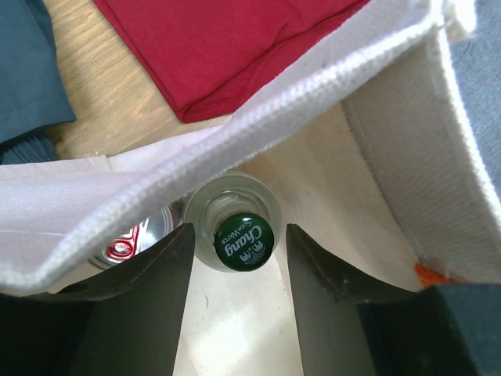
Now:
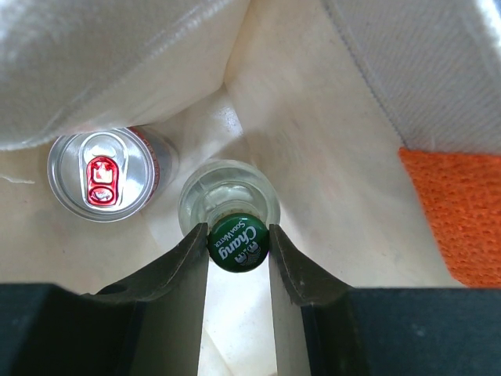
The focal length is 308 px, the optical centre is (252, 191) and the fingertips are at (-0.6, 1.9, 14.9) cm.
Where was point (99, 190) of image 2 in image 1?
[119, 244]
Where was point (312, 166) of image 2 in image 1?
[320, 230]
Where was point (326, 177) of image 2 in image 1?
[334, 244]
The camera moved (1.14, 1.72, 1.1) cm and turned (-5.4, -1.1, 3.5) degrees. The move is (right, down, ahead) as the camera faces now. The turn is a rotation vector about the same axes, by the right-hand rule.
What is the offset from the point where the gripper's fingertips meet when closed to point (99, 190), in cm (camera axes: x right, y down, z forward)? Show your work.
Same point in image 1: (119, 244)
Lens distortion: small
Without the rotation = (119, 244) rotated by (5.4, 1.1, -3.5) degrees = (130, 222)
Disparity in y = 222 − 190 = 32 px
Pixels from centre = 222 − 191 = 31 px
Depth = (focal length × move down − pixels from centre × move ahead) ÷ disparity = (308 × 1.72 − 31 × 1.1) ÷ 32 = (529.76 − 34.1) ÷ 32 = 495.66 ÷ 32 = 15.5 cm
Right of the camera = (x − centre x) × depth ÷ focal length = (99 − 252) × 15.5 ÷ 308 = -7.7 cm
Down from the camera = (y − centre y) × depth ÷ focal length = (190 − 191) × 15.5 ÷ 308 = -0.1 cm
Offset = (right, down, depth) − fingertips = (-7.7, -0.1, 15.5) − (-0.6, 1.9, 14.9) = (-7.1, -2.0, 0.6) cm
Between the fingers? no
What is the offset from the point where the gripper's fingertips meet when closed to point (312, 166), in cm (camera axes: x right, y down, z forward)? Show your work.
Same point in image 1: (320, 230)
Lens distortion: small
Without the rotation = (320, 230) rotated by (5.4, 1.1, -3.5) degrees = (327, 197)
Disparity in y = 197 − 166 = 31 px
Pixels from centre = 197 − 191 = 6 px
Depth = (focal length × move down − pixels from centre × move ahead) ÷ disparity = (308 × 1.72 − 6 × 1.1) ÷ 31 = (529.76 − 6.6) ÷ 31 = 523.16 ÷ 31 = 16.9 cm
Right of the camera = (x − centre x) × depth ÷ focal length = (312 − 252) × 16.9 ÷ 308 = 3.3 cm
Down from the camera = (y − centre y) × depth ÷ focal length = (166 − 191) × 16.9 ÷ 308 = -1.4 cm
Offset = (right, down, depth) − fingertips = (3.3, -1.4, 16.9) − (-0.6, 1.9, 14.9) = (3.9, -3.3, 2.0) cm
Between the fingers? no
